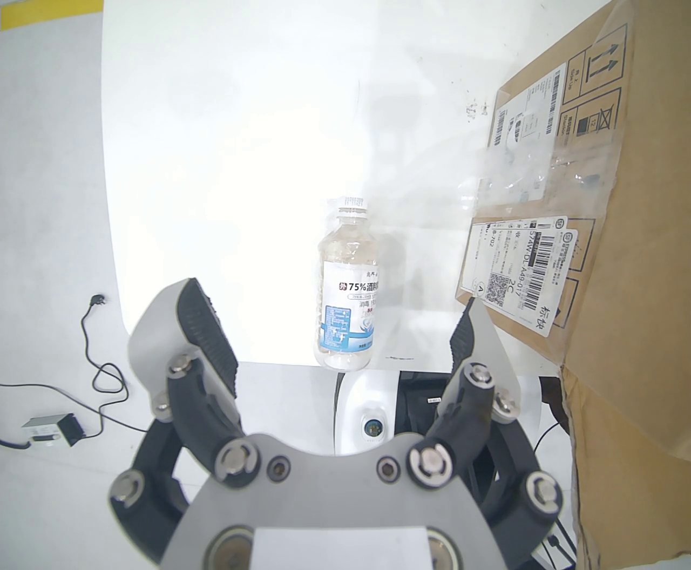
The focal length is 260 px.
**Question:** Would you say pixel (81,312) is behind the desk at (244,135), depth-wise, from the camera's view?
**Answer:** yes

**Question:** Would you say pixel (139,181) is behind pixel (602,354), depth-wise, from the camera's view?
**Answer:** yes

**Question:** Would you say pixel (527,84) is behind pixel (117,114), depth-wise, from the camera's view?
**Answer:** no

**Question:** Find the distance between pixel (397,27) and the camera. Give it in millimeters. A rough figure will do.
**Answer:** around 246 mm

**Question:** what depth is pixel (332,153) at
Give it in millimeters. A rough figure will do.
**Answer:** around 277 mm

